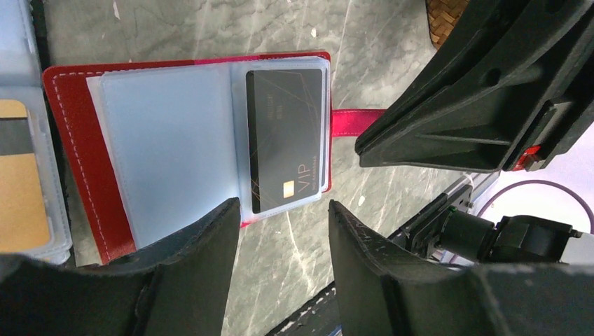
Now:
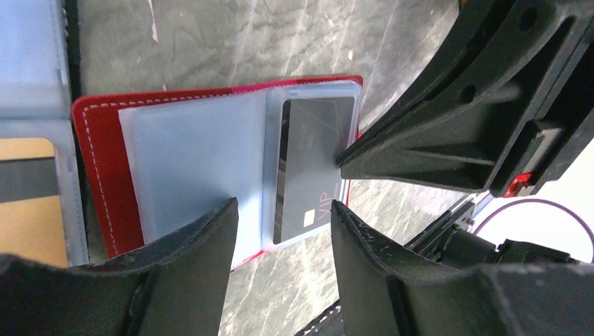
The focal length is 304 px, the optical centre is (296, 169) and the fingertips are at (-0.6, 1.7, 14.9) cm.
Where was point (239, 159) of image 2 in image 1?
[209, 128]
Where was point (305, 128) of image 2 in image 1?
[272, 99]
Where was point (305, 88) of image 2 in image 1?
[269, 62]
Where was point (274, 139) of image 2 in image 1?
[242, 109]
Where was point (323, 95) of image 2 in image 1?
[287, 67]
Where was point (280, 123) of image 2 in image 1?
[245, 94]
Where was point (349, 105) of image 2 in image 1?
[317, 77]
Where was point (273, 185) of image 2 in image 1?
[246, 154]
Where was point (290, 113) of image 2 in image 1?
[254, 84]
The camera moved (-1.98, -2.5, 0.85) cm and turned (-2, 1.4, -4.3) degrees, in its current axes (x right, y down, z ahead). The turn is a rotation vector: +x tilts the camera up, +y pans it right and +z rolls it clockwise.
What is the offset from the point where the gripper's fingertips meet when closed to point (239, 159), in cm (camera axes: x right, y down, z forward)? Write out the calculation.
Same point in image 1: (209, 128)
Lens distortion: small
Without the rotation = (209, 128) rotated by (2, -1.4, 4.3) degrees = (204, 110)
Parallax in y = 110 - 159 = -49 px
Pixels from centre = 110 - 169 = -59 px
Depth = (focal length * move down - pixels from centre * move ahead) / parallax = (304 * (-2.5) - (-59) * 0.85) / (-49) = (-760 - (-50.15)) / (-49) = -709.85 / (-49) = 14.5 cm
Right of the camera = (x - centre x) * depth / focal length = (239 - 296) * 14.5 / 304 = -2.7 cm
Down from the camera = (y - centre y) * depth / focal length = (159 - 169) * 14.5 / 304 = -0.5 cm
Offset = (right, down, depth) - fingertips = (-2.7, -0.5, 14.5) - (-0.6, 1.7, 14.9) = (-2.1, -2.2, -0.4) cm
Between the fingers? maybe
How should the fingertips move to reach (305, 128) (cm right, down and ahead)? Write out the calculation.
Same point in image 1: (272, 99)
Lens distortion: small
Without the rotation = (272, 99) rotated by (2, -1.4, 4.3) degrees = (270, 86)
Parallax in y = 86 - 128 = -42 px
Pixels from centre = 86 - 169 = -83 px
Depth = (focal length * move down - pixels from centre * move ahead) / parallax = (304 * (-2.5) - (-83) * 0.85) / (-42) = (-760 - (-70.55)) / (-42) = -689.45 / (-42) = 16.4 cm
Right of the camera = (x - centre x) * depth / focal length = (305 - 296) * 16.4 / 304 = 0.5 cm
Down from the camera = (y - centre y) * depth / focal length = (128 - 169) * 16.4 / 304 = -2.2 cm
Offset = (right, down, depth) - fingertips = (0.5, -2.2, 16.4) - (-0.6, 1.7, 14.9) = (1.1, -3.9, 1.5) cm
Between the fingers? no
